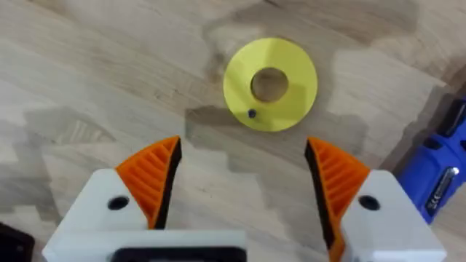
Prompt: The yellow plastic disc width? A rough figure will do.
Response: ~9 cm.

Prompt: What's the straight distance from the tiny dark screw at x=252, y=113 over to the yellow plastic disc at x=271, y=83? A rough figure will do.
Response: ~4 cm.

